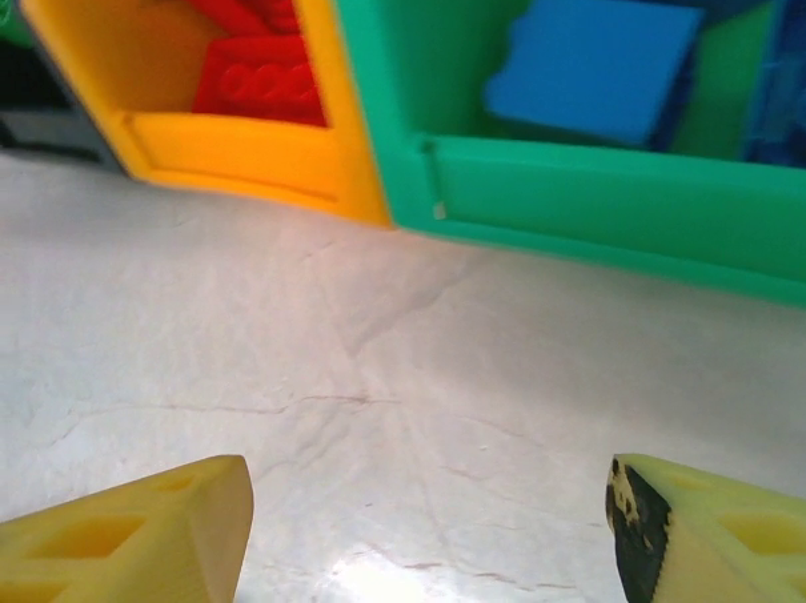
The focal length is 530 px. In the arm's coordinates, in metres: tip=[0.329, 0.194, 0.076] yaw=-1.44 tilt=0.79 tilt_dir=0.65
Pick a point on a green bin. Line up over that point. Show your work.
Green bin: pixel (600, 210)
Spot straight below the gripper: (527, 449)
Offset right in the image ≈ 0.030 m
Offset up in the image ≈ 0.054 m
Image right, in the arm's axes = (cos(yaw), sin(yaw)) = (cos(-1.44), sin(-1.44)) = (0.130, -0.991)
Image up, in the arm's axes = (-sin(yaw), cos(yaw)) = (0.991, 0.130)
Move = offset right × image right + offset up × image up = 0.030 × (0.130, -0.991) + 0.054 × (0.991, 0.130) = (0.057, -0.023) m
Target = tip + move = (0.329, 0.194) + (0.057, -0.023) = (0.386, 0.171) m
Length of the move = √(0.057² + (-0.023)²) = 0.061 m
Lined up to begin with (within 0.02 m)? 0.061 ≥ 0.02, so no
